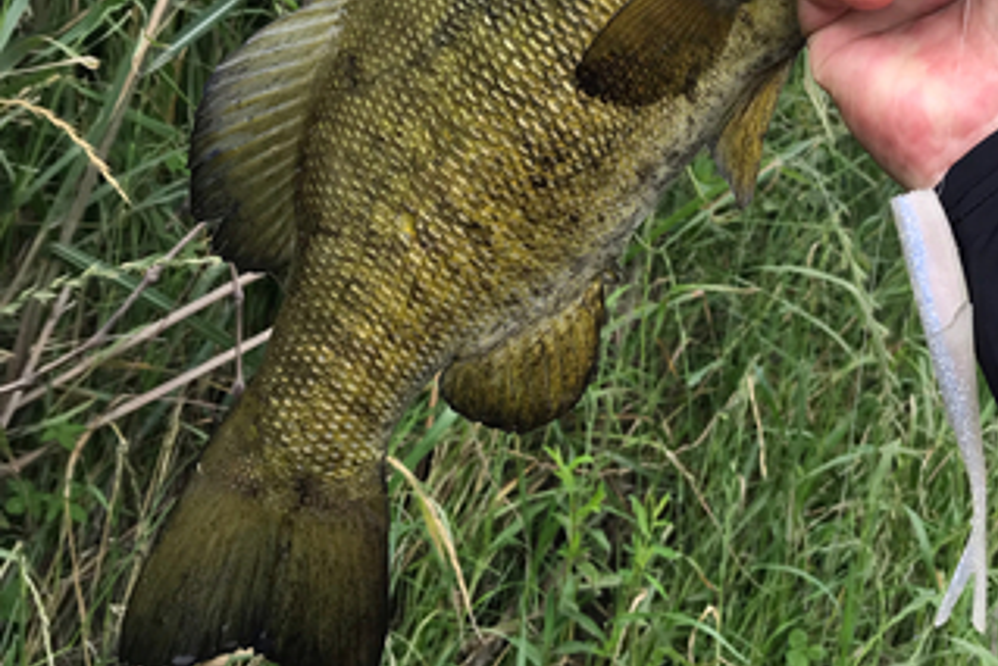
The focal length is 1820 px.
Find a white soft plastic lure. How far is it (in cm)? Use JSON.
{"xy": [949, 367], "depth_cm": 47.1}
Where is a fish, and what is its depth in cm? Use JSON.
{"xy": [536, 104], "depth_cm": 50.6}
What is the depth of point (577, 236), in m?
0.512
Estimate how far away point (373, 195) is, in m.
0.515
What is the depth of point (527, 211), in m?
0.509
